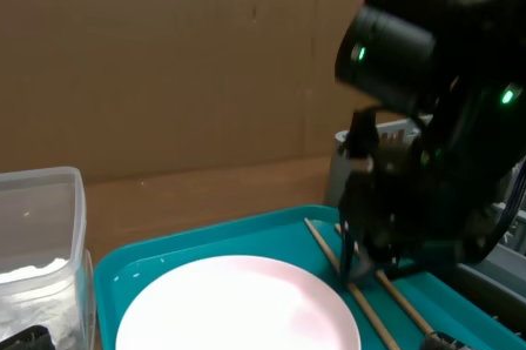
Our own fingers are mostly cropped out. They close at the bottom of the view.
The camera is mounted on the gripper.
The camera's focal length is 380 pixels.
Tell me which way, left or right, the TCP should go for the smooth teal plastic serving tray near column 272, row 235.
Right
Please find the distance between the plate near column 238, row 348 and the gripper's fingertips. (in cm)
21.9 centimetres
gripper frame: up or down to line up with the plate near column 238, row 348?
Down
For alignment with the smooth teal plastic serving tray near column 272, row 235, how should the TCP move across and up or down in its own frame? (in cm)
Right by 4.0 centimetres, then down by 15.1 centimetres
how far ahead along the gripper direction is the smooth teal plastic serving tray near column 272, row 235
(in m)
0.323 metres
